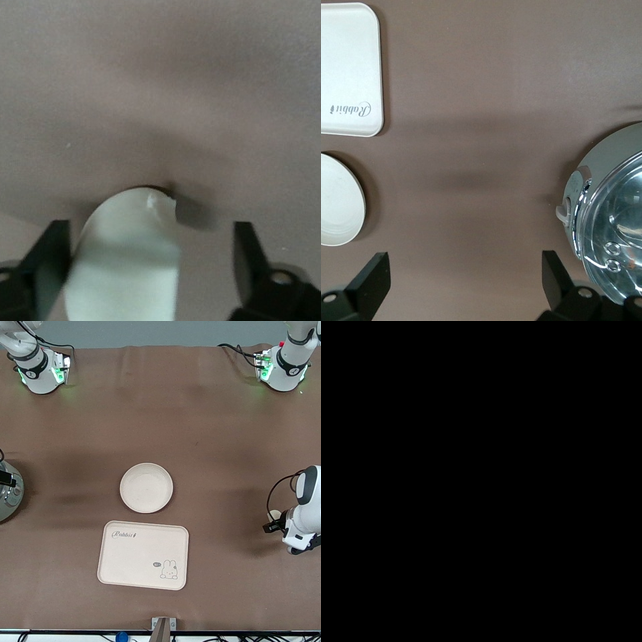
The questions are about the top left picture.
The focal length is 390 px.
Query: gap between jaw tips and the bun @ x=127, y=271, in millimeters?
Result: Estimated at 35 millimeters.
